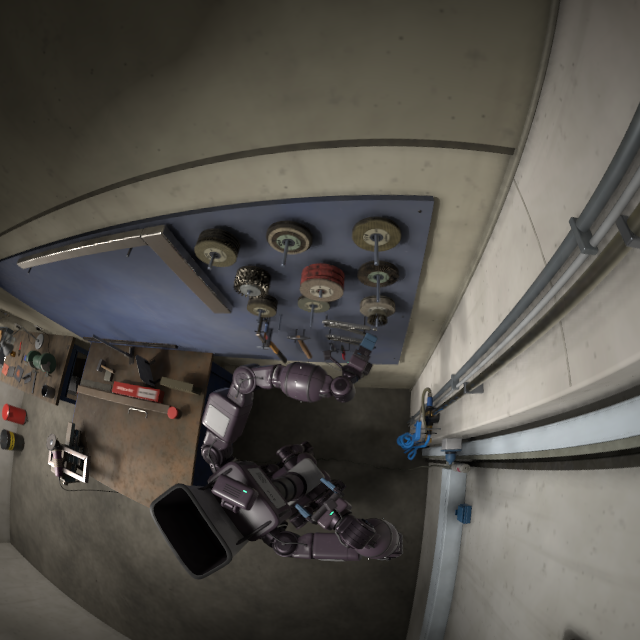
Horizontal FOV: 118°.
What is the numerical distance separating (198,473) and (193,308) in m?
1.237

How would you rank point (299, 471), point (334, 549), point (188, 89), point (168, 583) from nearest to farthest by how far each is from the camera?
point (188, 89) < point (334, 549) < point (299, 471) < point (168, 583)

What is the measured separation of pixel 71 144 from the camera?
49.8 centimetres

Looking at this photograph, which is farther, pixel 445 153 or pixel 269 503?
pixel 269 503

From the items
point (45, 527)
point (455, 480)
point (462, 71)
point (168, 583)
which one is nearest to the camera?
point (462, 71)

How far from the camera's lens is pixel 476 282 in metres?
0.849

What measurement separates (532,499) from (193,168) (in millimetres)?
1230

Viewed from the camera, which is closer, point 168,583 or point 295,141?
point 295,141

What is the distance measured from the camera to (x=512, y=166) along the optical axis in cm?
50.3

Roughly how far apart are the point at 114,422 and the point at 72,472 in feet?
1.718

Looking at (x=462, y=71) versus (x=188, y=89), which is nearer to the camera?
(x=462, y=71)

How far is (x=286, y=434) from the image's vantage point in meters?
2.488

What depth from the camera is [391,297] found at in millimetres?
1082

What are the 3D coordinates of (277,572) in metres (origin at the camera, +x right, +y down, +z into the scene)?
(-0.353, 2.095, 1.976)

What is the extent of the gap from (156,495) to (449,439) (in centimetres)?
177.5

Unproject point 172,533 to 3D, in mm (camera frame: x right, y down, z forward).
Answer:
(-558, 807, 893)

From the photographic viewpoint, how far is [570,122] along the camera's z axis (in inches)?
11.24

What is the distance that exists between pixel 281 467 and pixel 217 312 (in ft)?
4.539

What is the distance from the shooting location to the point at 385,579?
1837mm

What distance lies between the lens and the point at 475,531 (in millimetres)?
972

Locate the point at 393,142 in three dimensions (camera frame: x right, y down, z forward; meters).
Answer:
(0.143, -0.345, 0.527)

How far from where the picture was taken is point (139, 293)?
123.8 cm

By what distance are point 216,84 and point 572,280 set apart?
0.667 meters
